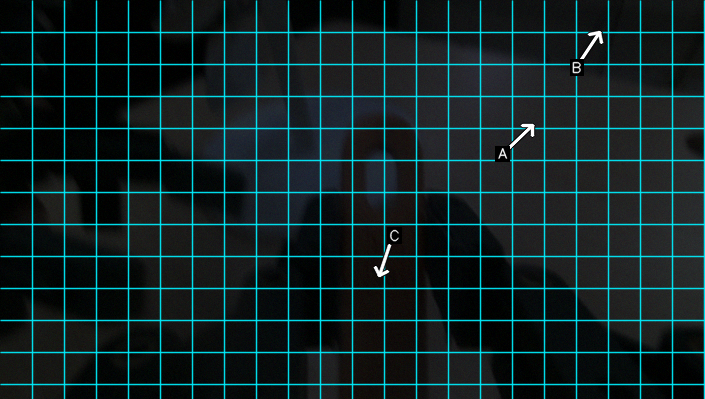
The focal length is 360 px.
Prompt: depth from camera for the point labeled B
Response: approx. 111.7 cm

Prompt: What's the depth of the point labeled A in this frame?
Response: approx. 33.3 cm

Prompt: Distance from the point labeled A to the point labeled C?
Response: approx. 30.5 cm

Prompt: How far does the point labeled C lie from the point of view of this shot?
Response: approx. 8.9 cm

